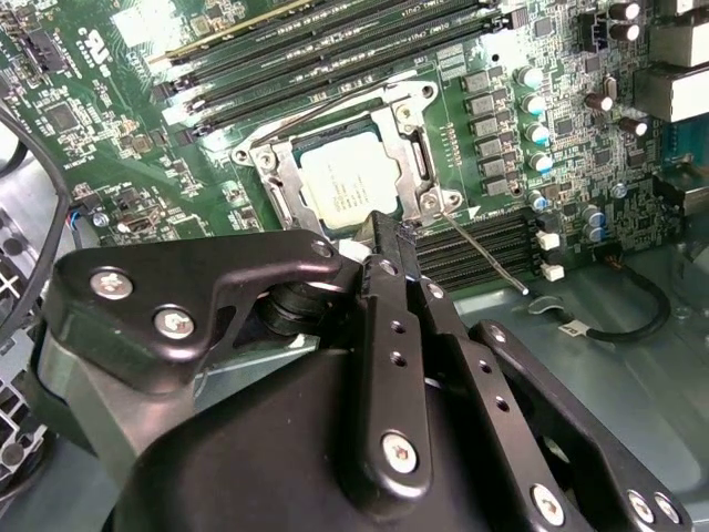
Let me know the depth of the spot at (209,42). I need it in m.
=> That's 0.190 m.
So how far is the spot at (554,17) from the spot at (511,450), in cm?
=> About 18.6 cm apart.
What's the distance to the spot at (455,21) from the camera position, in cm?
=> Looks like 18.4 cm.
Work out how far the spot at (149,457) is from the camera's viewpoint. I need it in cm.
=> 5.5 cm from the camera.
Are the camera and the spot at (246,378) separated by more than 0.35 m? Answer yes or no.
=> No
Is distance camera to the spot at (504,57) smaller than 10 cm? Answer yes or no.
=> No
